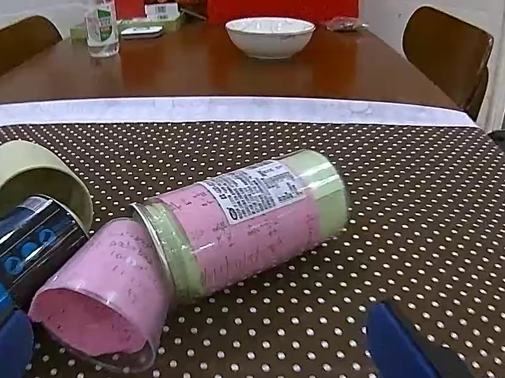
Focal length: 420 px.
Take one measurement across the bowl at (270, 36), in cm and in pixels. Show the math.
Physical size: about 14.8 cm
Edge pixels: (229, 38), (311, 38)
Apparent size = 311 - 229 = 82 px
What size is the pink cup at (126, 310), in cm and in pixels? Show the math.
Physical size: about 6.2 cm
Edge pixels: (72, 256), (158, 342)
Apparent size = sqrt((158 - 72)^2 + (342 - 256)^2) = 122 px
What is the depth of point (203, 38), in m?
0.893
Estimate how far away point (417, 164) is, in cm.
38.4
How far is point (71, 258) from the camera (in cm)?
21.5
